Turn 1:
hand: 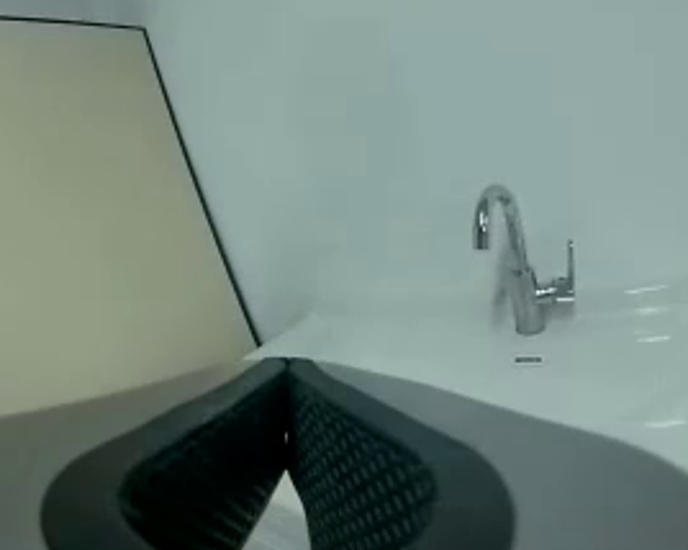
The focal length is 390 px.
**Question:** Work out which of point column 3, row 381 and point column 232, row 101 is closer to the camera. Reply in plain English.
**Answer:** It looks like point column 3, row 381 is nearer.

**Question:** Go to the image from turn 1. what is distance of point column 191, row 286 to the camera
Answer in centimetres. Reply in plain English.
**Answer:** Point column 191, row 286 sits about 104.3 cm away.

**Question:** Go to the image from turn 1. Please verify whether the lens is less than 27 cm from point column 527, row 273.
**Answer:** Nope

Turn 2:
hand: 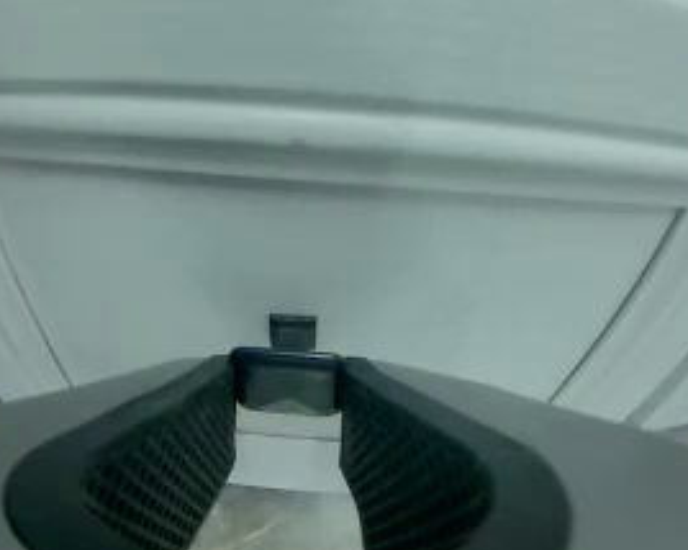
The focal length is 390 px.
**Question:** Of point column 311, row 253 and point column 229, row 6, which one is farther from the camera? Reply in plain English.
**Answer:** That's point column 311, row 253.

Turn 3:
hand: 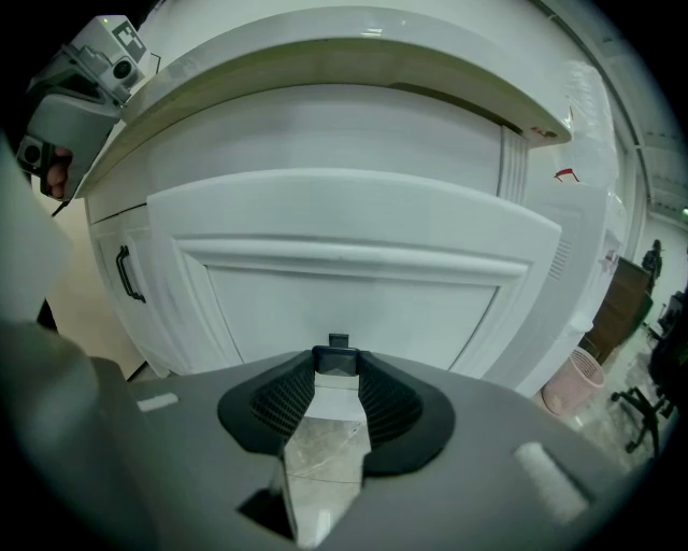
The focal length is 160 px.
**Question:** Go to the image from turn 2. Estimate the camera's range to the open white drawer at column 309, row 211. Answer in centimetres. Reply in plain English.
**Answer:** Roughly 10.8 cm.

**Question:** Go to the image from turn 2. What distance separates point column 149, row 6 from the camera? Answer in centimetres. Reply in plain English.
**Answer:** Roughly 6.7 cm from the viewpoint.

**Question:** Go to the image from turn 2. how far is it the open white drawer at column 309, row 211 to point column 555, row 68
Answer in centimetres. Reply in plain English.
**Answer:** Around 7.5 cm.

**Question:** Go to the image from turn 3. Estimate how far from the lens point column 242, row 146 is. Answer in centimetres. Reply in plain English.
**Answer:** 11.9 cm from the camera.

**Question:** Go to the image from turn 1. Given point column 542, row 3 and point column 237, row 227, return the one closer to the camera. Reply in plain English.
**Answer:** That would be point column 542, row 3.

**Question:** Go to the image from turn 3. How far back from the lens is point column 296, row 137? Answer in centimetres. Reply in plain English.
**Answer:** It's roughly 11.6 cm from the lens.

